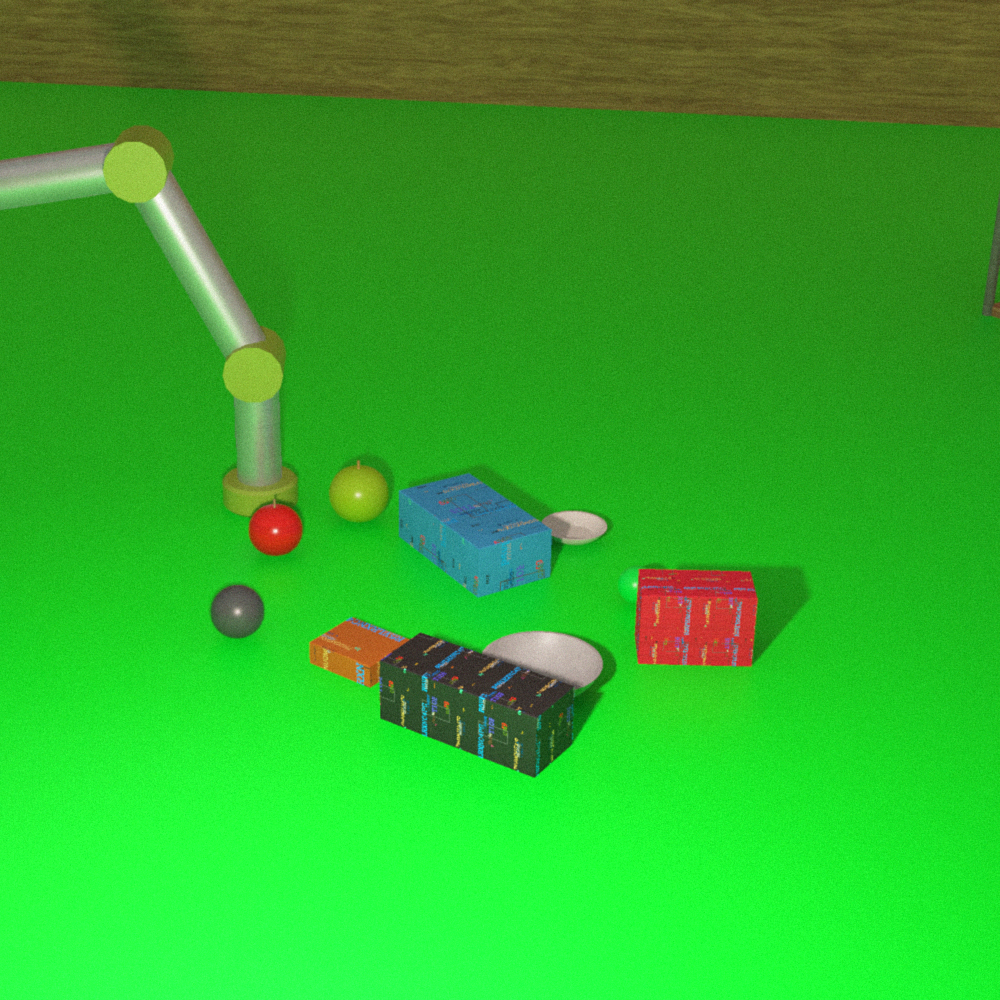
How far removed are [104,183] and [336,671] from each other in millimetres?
615

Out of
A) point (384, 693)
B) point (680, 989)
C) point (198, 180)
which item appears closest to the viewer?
point (680, 989)

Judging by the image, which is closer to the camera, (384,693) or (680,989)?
(680,989)

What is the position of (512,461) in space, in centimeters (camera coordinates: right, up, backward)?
(1.6, 5.0, -228.4)

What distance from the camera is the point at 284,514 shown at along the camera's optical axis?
2004 mm

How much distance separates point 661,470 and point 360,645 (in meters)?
0.618

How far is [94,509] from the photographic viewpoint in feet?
6.987

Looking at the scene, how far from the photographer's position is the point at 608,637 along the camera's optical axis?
1.873 meters

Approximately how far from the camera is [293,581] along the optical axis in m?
1.973

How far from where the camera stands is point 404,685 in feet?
5.521

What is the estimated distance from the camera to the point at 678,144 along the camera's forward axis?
3.836 metres

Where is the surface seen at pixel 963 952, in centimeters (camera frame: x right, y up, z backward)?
(37.6, -36.7, -142.1)

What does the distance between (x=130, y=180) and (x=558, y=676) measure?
72.5 centimetres

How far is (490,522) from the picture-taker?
6.496 ft

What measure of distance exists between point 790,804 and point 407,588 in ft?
1.794

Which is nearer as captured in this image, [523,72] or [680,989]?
[680,989]

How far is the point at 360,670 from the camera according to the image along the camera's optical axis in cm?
176.9

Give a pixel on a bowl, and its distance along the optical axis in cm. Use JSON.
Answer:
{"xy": [575, 527], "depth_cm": 210.2}
